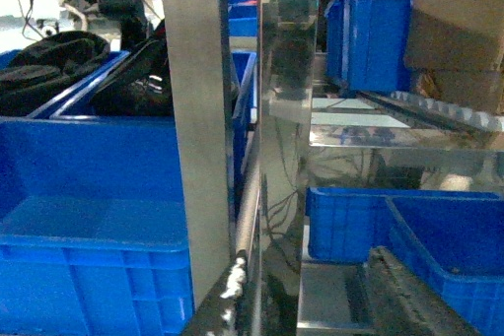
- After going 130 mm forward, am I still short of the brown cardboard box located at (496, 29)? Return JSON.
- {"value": true}
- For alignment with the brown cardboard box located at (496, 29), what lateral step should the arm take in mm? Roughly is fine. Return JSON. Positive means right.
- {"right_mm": 200}
